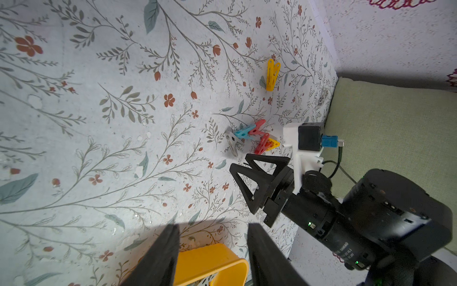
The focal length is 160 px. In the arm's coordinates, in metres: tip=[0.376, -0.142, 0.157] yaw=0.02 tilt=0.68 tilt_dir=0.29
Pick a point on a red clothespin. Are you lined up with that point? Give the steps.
Red clothespin: pixel (262, 147)
Where the gripper would land if lowered straight down: (145, 154)
Error right in the picture ≈ 0.243 m
Error up in the picture ≈ -0.040 m (as if seen from straight overhead; perspective puts the point's pixel above the landing spot)
Picture right, in the arm's axes = (cos(yaw), sin(yaw)) = (cos(0.02), sin(0.02)) = (1.000, 0.020)
Picture up, in the arm's axes = (-sin(yaw), cos(yaw)) = (-0.020, 1.000)
Move = error right · picture right + error up · picture up = 0.243 · (1.000, 0.020) + (-0.040) · (-0.020, 1.000) = (0.244, -0.035) m
Target = tip + move = (0.376, -0.142) + (0.244, -0.035) = (0.620, -0.177) m
Length of the move = √(0.244² + (-0.035)²) = 0.246 m
Lined up (within 0.02 m)? 0.246 ≥ 0.02, so no
